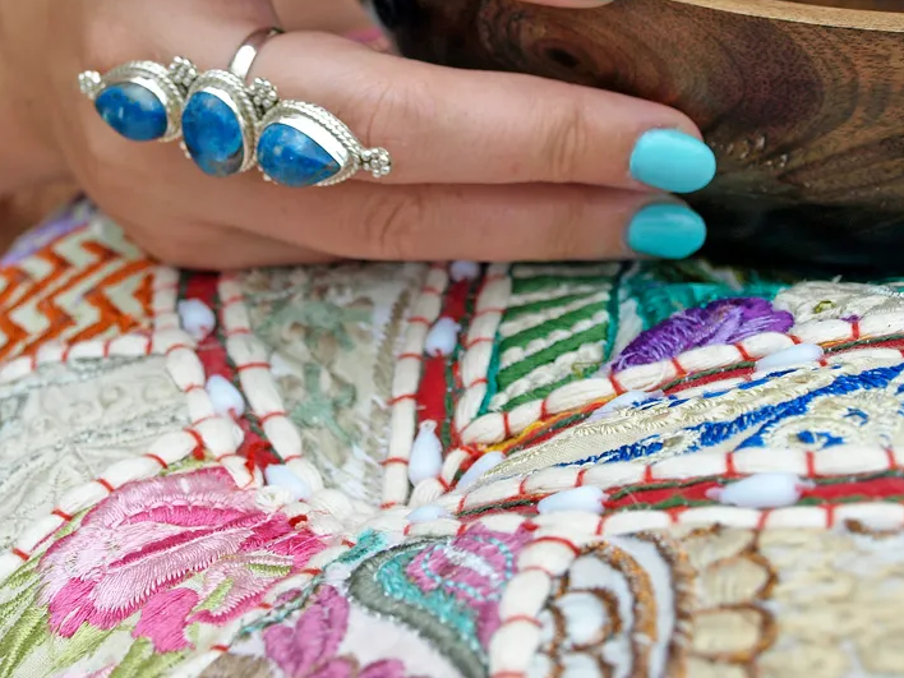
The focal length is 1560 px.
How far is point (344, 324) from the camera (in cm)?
30.9
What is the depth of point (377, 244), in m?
0.312
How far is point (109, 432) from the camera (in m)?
0.291
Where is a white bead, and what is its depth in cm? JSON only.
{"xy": [762, 490], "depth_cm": 21.7}
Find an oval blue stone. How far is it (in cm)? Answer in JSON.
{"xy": [212, 134], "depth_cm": 29.4}
